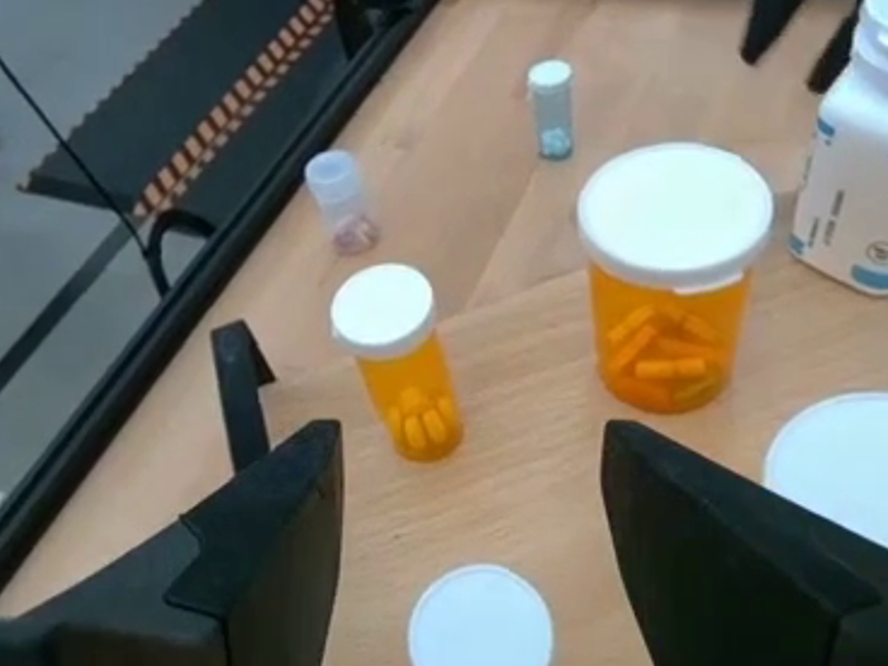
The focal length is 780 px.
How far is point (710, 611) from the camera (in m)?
0.075
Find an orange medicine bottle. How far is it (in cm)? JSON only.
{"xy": [674, 206], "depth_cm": 18.6}
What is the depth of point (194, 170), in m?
2.070
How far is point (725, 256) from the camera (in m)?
0.175
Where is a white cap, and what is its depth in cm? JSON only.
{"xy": [884, 459], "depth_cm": 13.7}
